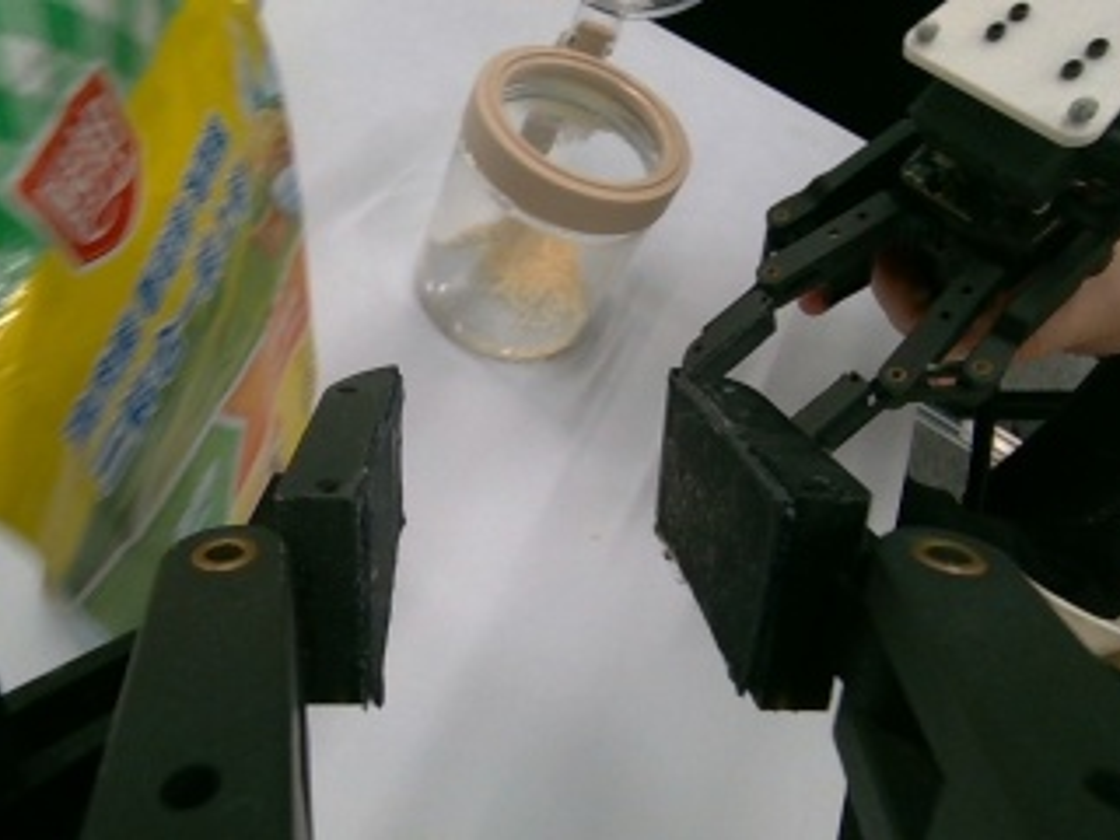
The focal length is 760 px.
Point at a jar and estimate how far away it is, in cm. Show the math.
Pixel: (533, 239)
Opposite edges: (504, 356), (602, 61)
Span in pixels = sqrt((602 - 504)^2 + (356 - 61)^2) = 311 px
True span: about 11.9 cm
Distance = focal length * true span / span in pixels = 760 * 11.9 / 311 = 29.1 cm
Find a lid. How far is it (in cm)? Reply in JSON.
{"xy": [554, 96], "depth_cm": 28.5}
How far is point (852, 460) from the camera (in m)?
0.35
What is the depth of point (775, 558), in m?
0.07
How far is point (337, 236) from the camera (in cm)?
33.2
